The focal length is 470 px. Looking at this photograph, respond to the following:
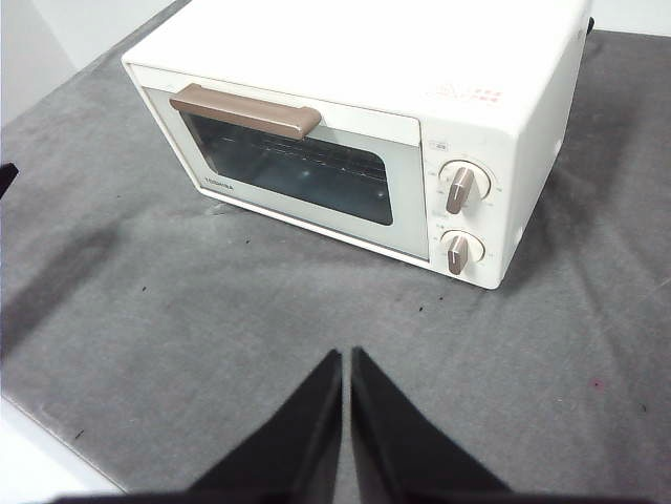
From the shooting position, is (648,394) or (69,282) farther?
(69,282)

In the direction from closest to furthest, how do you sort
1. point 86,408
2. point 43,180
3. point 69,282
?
point 86,408 → point 69,282 → point 43,180

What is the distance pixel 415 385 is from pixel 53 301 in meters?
0.414

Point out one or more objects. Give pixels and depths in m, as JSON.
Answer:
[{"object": "oven", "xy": [367, 117], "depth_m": 0.336}]

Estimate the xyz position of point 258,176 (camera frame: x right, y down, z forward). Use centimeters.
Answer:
(-9.1, -7.8, 50.2)

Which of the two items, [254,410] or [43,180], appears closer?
[254,410]

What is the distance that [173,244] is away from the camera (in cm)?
56.1

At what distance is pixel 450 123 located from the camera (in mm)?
303

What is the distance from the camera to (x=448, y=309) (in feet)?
1.458

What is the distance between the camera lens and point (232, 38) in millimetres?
410

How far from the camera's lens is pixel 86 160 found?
69.4 centimetres

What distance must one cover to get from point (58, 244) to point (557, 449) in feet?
1.937

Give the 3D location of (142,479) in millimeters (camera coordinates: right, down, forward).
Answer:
(-169, 192, 398)

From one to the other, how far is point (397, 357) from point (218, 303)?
0.649 ft

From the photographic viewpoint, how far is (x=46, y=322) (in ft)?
1.704

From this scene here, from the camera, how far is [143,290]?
526 millimetres

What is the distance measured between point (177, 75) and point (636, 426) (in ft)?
1.534

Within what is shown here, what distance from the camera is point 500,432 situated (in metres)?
0.372
